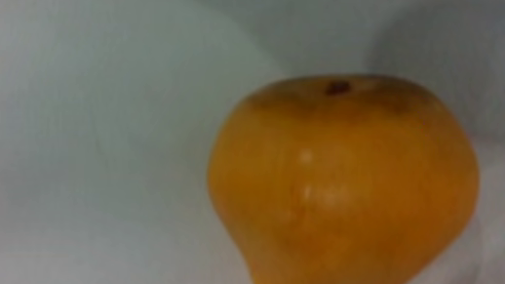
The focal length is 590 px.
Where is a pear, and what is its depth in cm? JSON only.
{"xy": [339, 202], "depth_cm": 15.2}
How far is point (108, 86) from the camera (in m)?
0.225
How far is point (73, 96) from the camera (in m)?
0.226
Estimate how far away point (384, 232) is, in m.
0.153
